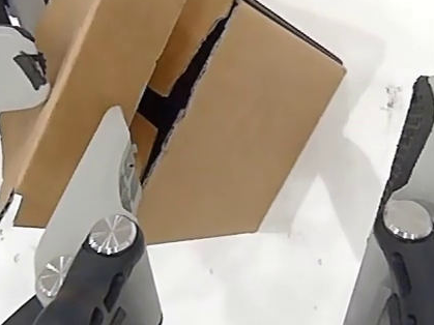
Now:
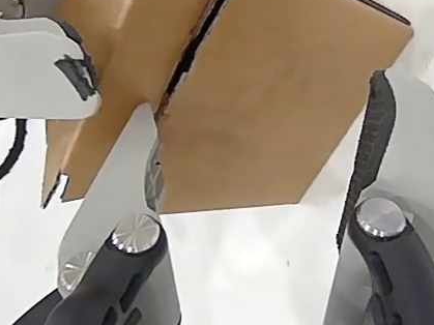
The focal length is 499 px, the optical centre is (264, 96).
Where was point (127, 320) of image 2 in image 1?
on the gripper
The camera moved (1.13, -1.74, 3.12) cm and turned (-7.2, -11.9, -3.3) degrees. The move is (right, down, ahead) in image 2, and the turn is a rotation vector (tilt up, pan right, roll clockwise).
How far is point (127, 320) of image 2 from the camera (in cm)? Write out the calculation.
Same point in image 1: it moves with the camera, so can't triangulate
Depth by eye ≈ 7.6 cm
